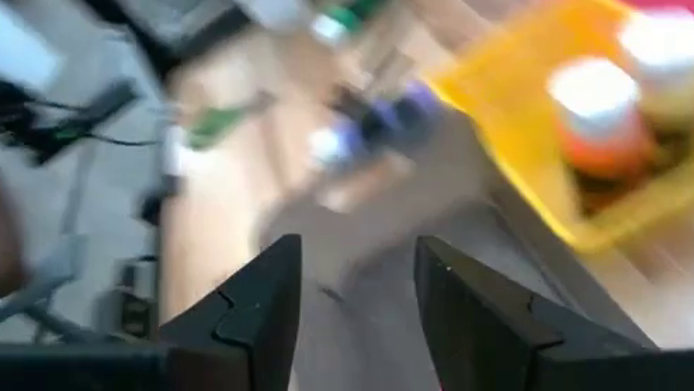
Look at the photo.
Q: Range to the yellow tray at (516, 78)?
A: The yellow tray at (516, 78) lies at roughly 12.7 in from the camera.
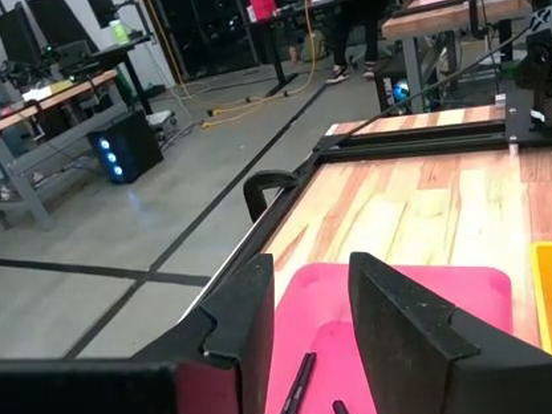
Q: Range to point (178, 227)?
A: Point (178, 227) lies at roughly 107.2 in from the camera.
